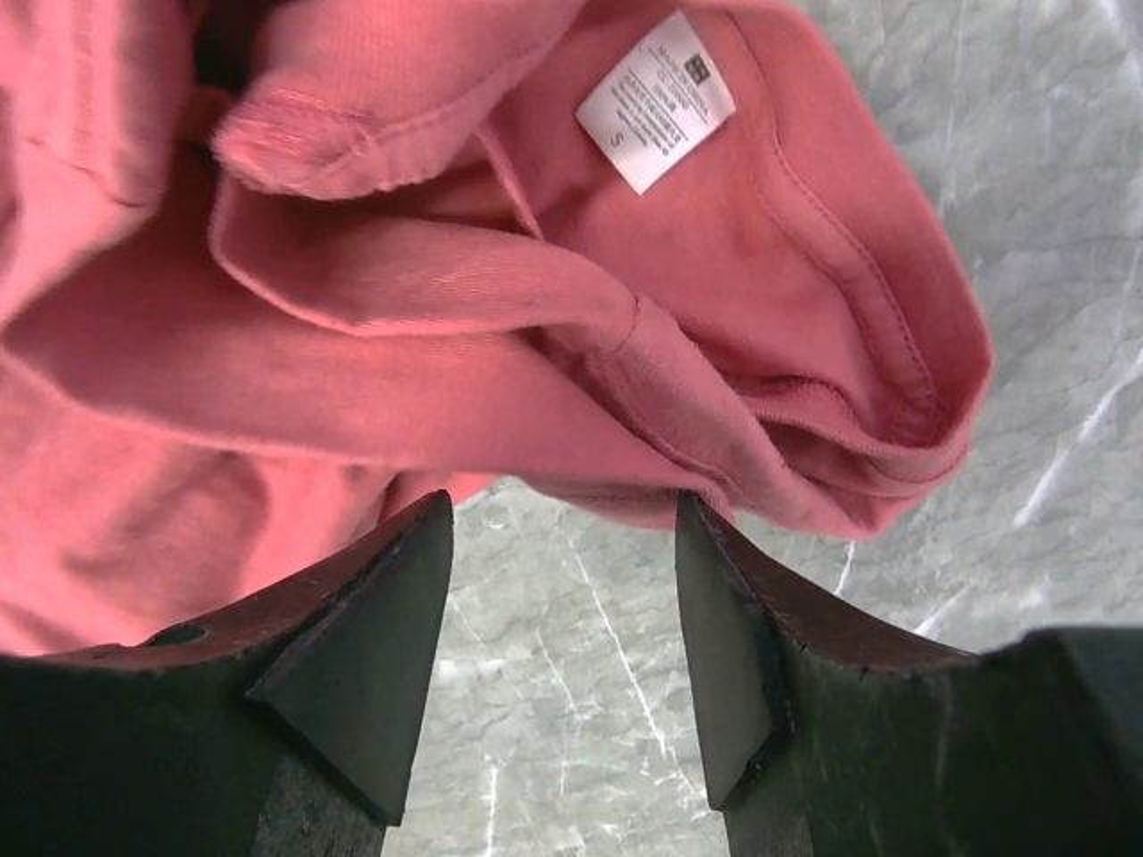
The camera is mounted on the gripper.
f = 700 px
Q1. Quick one: in the image, is the white label right of the red shirt @ (358, 340) or left of it?
A1. Right.

Q2. Measured from the camera's view, what's the offset of the collar @ (876, 304) from the red shirt @ (358, 340) in left/right, up/down and forward/back?
A2. Right by 112 mm; up by 13 mm; forward by 40 mm.

Q3. Given a 20 mm finger opening, is the white label too wide? True or false?
A3. True.

Q4. Picture-wise, is the white label up or down from the red shirt @ (358, 340)?
A4. Up.

